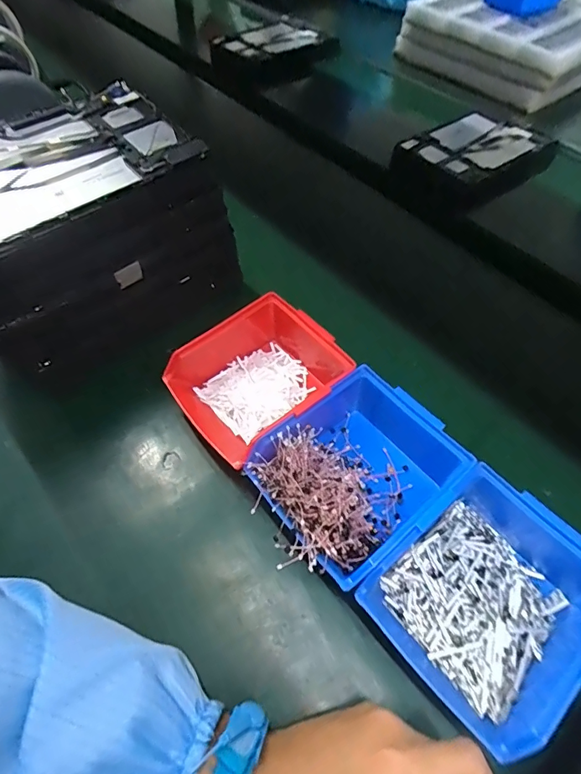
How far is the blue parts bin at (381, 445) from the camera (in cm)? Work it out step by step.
Edges: (288, 530), (416, 402)
Real span ≈ 14.7 cm
Span in the image = √((416 − 288)² + (530 − 402)²) = 181 px
Focal length ≈ 430 px
Depth = focal length × real span ÷ span in the image = 430 × 14.7 ÷ 181 = 34.9 cm
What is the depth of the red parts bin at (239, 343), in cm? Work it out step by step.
Edges: (192, 426), (315, 320)
Real span ≈ 15.4 cm
Span in the image = √((315 − 192)² + (426 − 320)²) = 162 px
Depth = focal length × real span ÷ span in the image = 430 × 15.4 ÷ 162 = 40.9 cm
